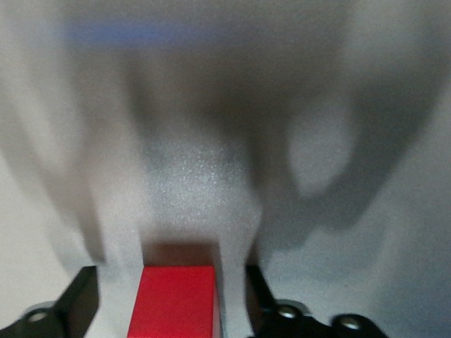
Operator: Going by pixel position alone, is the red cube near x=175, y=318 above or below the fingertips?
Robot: below
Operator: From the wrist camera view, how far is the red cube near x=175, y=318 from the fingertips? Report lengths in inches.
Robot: 1.3 inches
